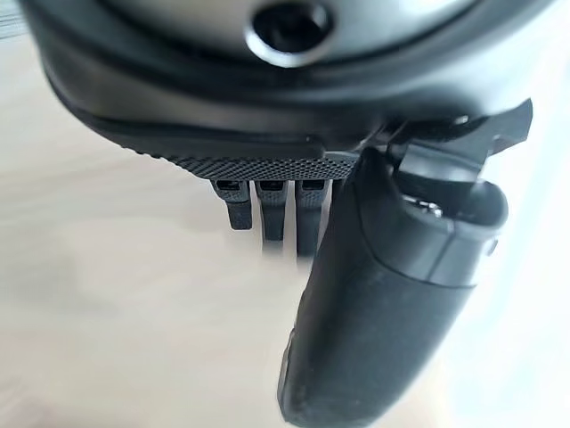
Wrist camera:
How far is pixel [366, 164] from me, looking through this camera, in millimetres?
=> 61
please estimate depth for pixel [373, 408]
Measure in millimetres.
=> 73
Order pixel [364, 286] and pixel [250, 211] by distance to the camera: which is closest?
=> pixel [364, 286]
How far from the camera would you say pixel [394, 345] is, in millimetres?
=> 68
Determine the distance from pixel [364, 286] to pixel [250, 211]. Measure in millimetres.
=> 97
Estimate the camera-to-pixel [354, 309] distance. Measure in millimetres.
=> 67
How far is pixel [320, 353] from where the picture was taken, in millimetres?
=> 72
